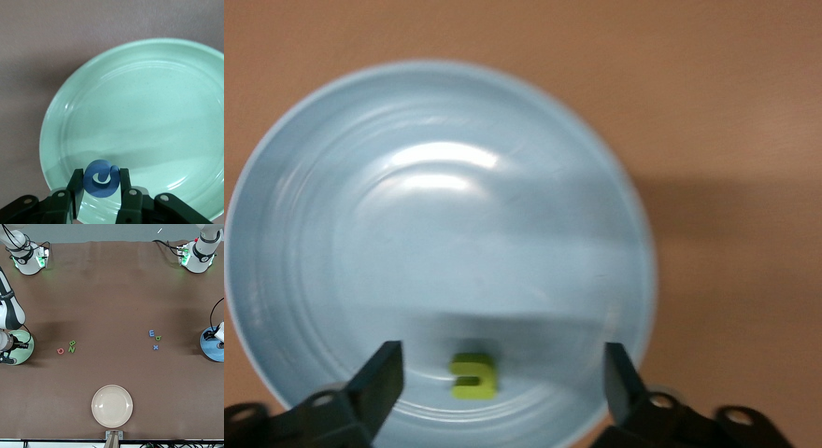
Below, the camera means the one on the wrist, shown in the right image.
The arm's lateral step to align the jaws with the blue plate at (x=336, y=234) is 8.7 cm left.
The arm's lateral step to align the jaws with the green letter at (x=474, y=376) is 1.7 cm left.
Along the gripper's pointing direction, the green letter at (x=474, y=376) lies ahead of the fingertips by 2.3 cm.
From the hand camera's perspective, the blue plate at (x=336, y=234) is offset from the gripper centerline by 5.7 cm up.
